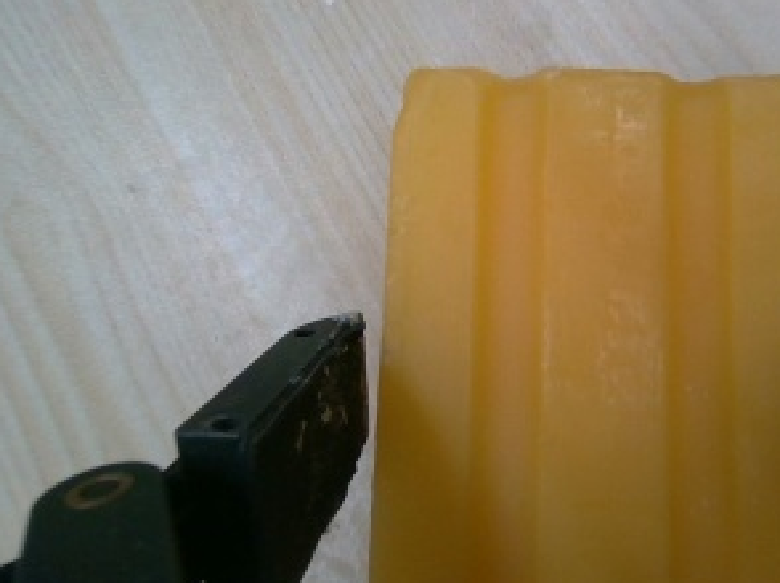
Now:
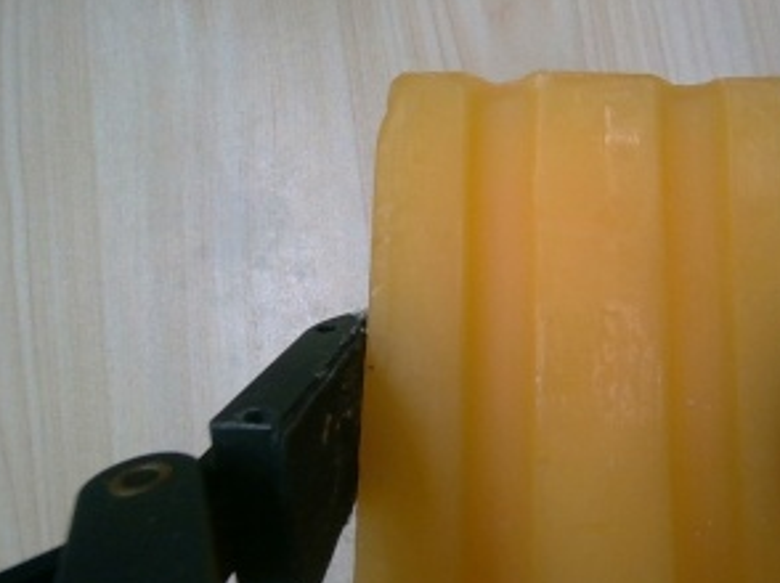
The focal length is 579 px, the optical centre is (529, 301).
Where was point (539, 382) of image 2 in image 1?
moved
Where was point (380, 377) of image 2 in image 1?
moved
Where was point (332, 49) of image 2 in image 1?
out of view
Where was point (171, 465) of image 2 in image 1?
on the gripper
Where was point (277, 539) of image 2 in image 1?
on the gripper
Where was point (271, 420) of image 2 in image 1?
on the gripper
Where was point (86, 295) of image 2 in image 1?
out of view
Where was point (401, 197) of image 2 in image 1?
moved
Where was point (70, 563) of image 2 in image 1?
on the gripper
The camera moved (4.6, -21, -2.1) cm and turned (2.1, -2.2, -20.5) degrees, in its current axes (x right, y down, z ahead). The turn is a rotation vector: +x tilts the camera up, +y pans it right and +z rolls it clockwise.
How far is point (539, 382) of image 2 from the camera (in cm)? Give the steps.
Match in image 1: it moved, so can't triangulate
Depth by eye ≈ 7.7 cm
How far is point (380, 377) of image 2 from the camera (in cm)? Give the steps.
Match in image 1: it moved, so can't triangulate
Depth by eye ≈ 8.0 cm
